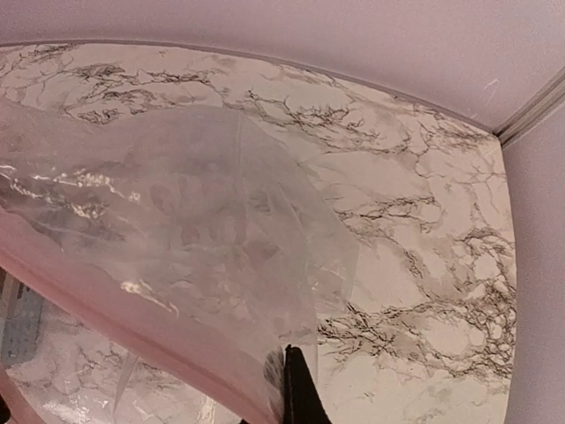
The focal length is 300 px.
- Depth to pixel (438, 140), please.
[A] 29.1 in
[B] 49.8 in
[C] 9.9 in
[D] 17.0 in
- D
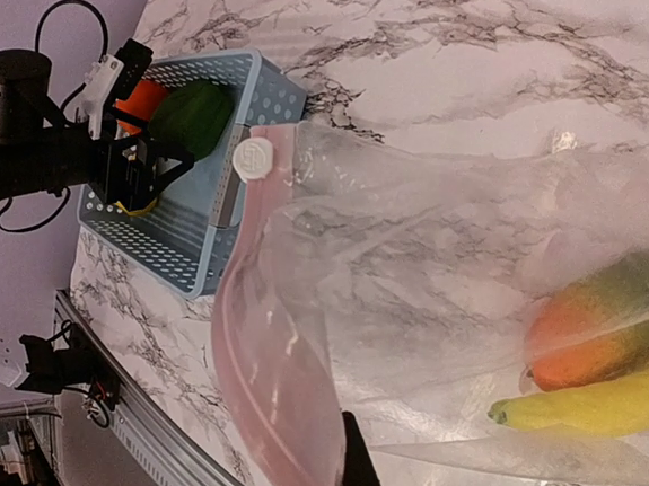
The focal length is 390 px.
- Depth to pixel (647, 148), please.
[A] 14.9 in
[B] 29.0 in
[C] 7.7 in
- C
